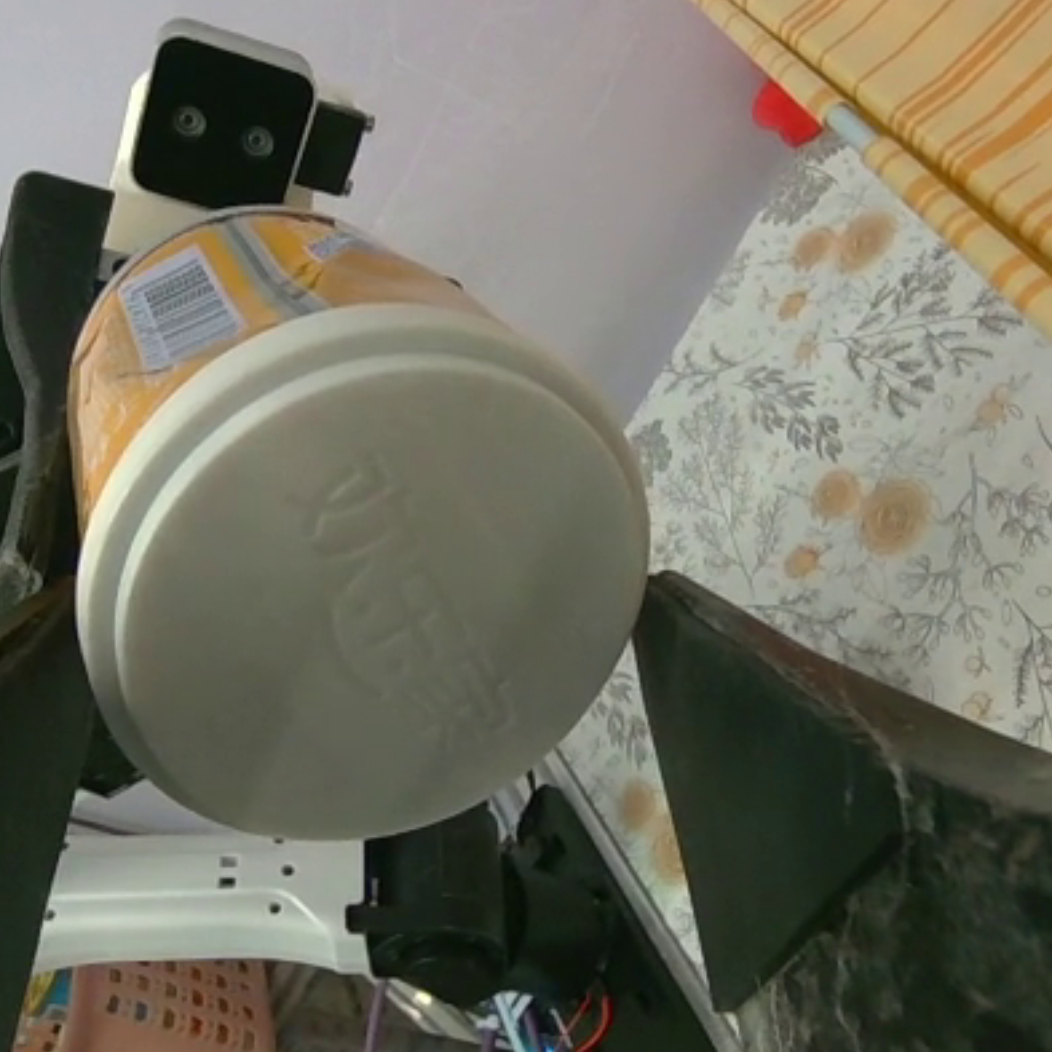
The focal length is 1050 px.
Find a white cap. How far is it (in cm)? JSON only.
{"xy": [362, 579], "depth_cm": 11.6}
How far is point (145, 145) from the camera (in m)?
0.26
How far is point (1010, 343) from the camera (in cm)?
48.7
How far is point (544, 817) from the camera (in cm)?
63.0
